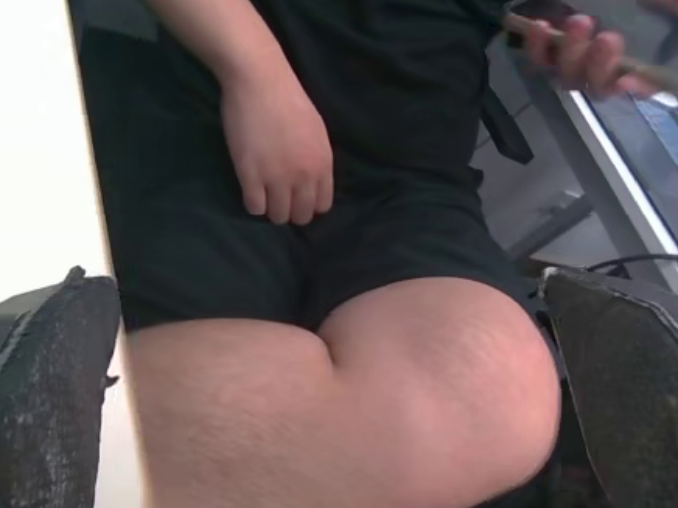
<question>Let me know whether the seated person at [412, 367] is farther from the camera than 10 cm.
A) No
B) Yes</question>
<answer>B</answer>
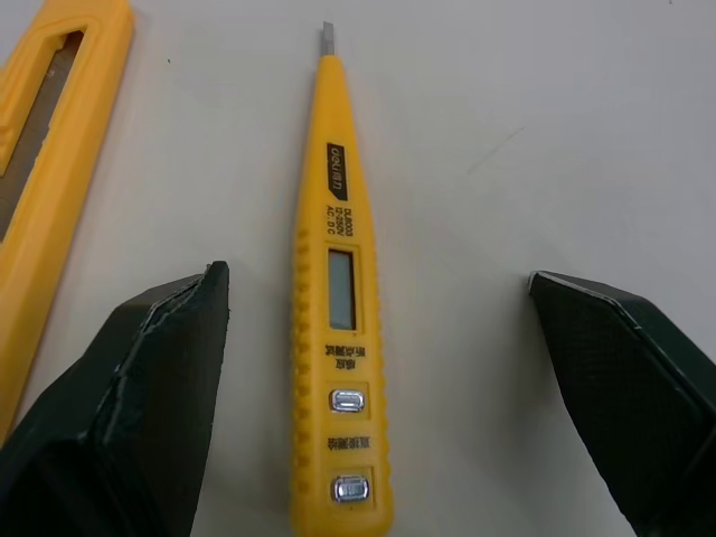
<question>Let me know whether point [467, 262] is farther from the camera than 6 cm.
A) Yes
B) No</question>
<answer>A</answer>
